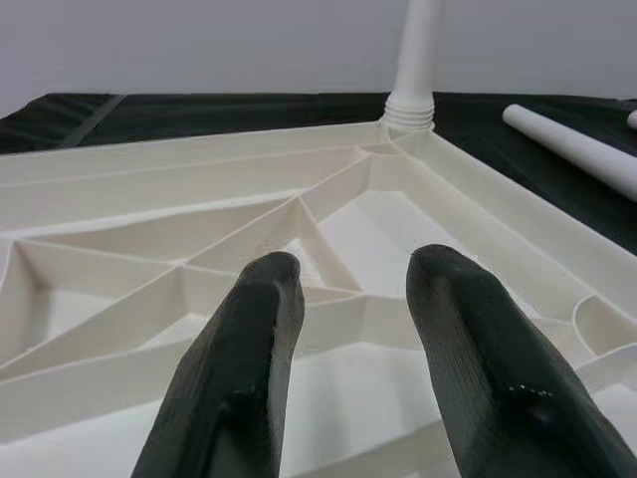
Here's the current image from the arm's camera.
Query: Estimate the distance that separates point <506, 332> and point <197, 271>. Measure in cm. No need to be exact. Just the number.
Result: 17
Query: Estimate the distance that separates point <33, 278> and point <302, 173>. Measure in cm. No need to be exact. Just the number.
Result: 19
Query: Estimate the distance that separates point <325, 175> and point <430, 346>. Measure in cm. No need to be exact. Just the number.
Result: 25
Query: How far does the camera sit from point <506, 332>, in cm? No need to be exact. Just the number.
Result: 6
Query: What's the depth of point <302, 173> in this frame, in cm? No need to be exact. Just the number.
Result: 32
Query: How far into the scene is point <549, 220>, counting from the camera, in cm? No need to be exact. Just the number.
Result: 26
